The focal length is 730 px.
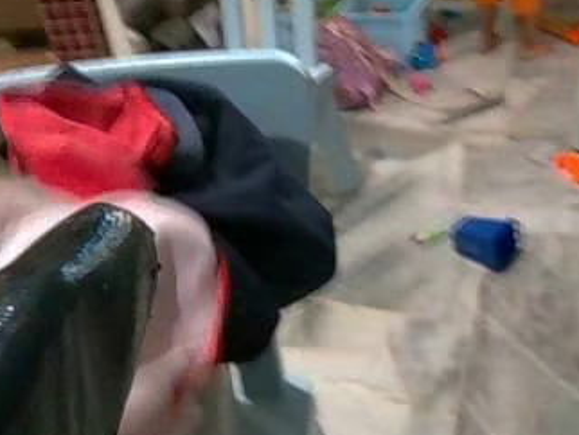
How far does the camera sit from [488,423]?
1.008m

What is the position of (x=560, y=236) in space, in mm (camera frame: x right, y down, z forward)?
(492, 35, 1300)

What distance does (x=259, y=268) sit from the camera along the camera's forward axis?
38.7 centimetres

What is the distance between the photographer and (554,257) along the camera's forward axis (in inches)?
49.37

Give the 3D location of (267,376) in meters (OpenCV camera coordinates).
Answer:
(-0.021, 0.157, 0.728)

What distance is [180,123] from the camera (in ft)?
1.358

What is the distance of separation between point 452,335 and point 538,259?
23.6 centimetres

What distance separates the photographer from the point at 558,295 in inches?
46.47

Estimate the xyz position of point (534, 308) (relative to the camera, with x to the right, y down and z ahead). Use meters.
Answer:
(0.399, 0.148, 1.167)

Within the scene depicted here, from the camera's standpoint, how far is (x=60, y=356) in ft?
0.237

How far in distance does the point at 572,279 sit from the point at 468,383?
0.951 ft

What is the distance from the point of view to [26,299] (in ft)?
0.237

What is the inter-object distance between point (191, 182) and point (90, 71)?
8.61 inches

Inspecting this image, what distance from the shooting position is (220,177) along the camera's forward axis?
0.396 meters

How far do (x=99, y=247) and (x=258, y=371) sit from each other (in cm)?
65.1

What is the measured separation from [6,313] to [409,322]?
1.152 metres

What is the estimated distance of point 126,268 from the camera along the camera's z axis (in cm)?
9.2
